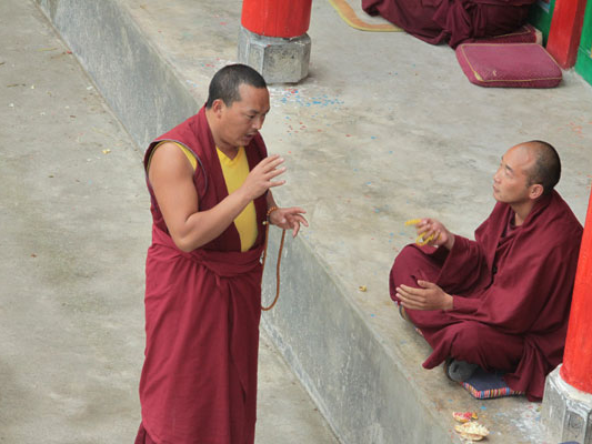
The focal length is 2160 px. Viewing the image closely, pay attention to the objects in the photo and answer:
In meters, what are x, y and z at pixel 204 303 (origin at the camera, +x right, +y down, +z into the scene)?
(-0.31, 0.28, 7.28)

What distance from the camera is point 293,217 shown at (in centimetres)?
759

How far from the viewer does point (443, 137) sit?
12074 millimetres

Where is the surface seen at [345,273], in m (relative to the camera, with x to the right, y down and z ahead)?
(0.21, 0.22, 9.27)

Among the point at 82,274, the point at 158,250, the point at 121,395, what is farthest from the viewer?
the point at 82,274

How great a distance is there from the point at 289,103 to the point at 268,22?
0.53 metres

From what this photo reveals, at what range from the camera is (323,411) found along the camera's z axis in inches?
377

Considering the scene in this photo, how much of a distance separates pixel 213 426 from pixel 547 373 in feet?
4.16

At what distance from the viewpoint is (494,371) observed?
8.01 m

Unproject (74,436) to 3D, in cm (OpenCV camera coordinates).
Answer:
(-92, 89, 894)

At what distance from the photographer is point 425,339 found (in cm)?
828

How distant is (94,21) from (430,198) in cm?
531

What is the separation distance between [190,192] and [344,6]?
8883mm

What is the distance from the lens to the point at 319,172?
1106 centimetres

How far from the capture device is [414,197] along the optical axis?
421 inches

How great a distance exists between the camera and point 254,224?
7.43 metres

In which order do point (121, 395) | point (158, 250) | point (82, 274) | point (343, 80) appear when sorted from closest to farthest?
point (158, 250) < point (121, 395) < point (82, 274) < point (343, 80)

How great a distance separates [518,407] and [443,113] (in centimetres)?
504

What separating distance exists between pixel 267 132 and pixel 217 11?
3.45 m

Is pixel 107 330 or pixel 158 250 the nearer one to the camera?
pixel 158 250

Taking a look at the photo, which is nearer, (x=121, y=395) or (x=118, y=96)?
(x=121, y=395)

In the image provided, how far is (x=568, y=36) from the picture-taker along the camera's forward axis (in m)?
13.7

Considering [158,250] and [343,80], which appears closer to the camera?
[158,250]
